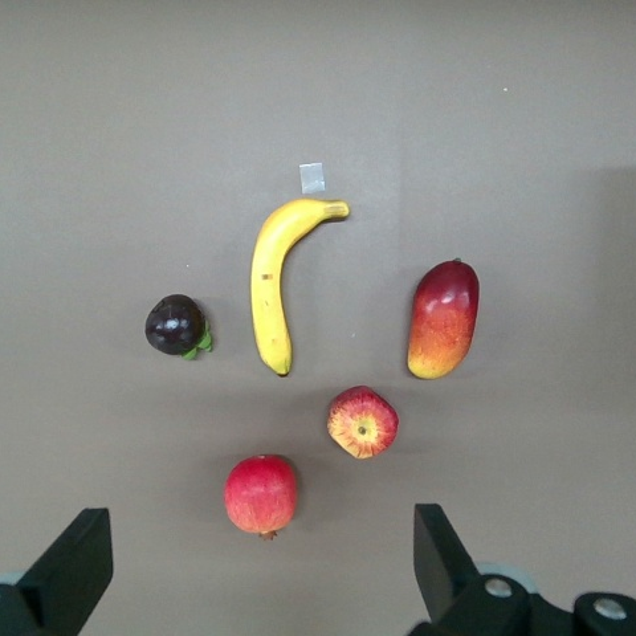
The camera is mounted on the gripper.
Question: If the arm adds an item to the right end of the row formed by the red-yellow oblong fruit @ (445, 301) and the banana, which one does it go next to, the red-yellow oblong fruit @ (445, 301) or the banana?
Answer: the red-yellow oblong fruit

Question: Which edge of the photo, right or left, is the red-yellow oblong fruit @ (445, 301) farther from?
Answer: left

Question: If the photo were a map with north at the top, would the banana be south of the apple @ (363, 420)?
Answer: no

